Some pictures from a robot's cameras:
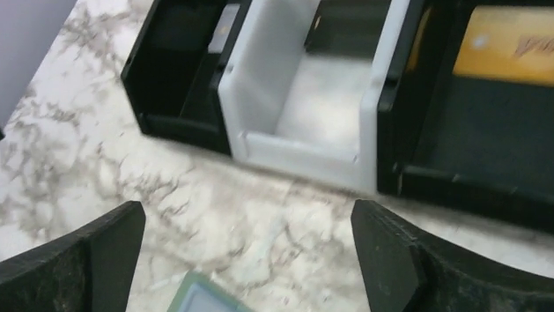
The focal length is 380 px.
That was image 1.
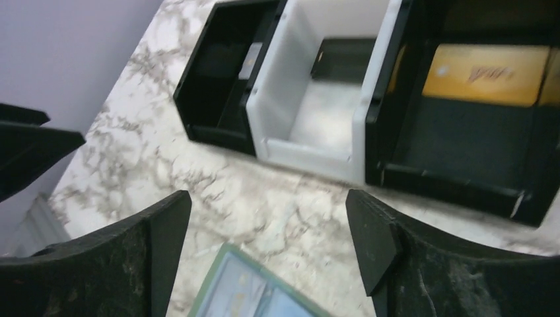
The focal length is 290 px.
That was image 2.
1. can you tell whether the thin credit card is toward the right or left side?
right
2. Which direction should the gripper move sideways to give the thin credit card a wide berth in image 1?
left
